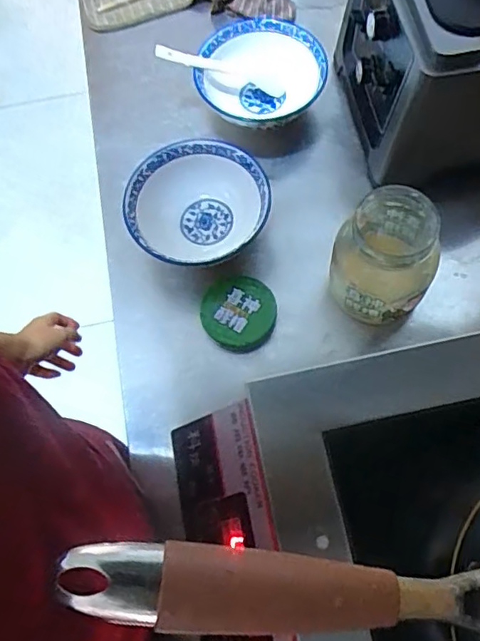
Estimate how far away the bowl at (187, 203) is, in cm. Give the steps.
Edges: (122, 203), (271, 202)
Actual size ~ 16.9 cm
Apparent size = sqrt((271 - 122)**2 + (203 - 202)**2) = 149 px
Focal length ~ 570 px
Depth = focal length * actual size / apparent size = 570 * 16.9 / 149 = 64.7 cm
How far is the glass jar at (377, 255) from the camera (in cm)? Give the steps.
Edges: (384, 186), (384, 324)
Actual size ~ 14.2 cm
Apparent size = 324 - 186 = 138 px
Depth = focal length * actual size / apparent size = 570 * 14.2 / 138 = 58.7 cm
